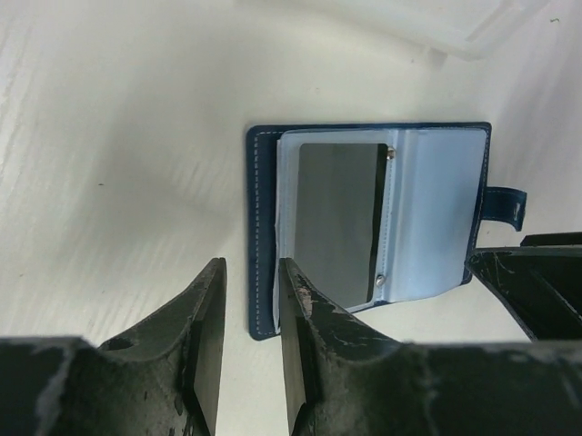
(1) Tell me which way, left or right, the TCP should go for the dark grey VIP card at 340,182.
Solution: right
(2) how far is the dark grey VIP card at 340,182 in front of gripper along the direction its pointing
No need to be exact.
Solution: approximately 5 centimetres
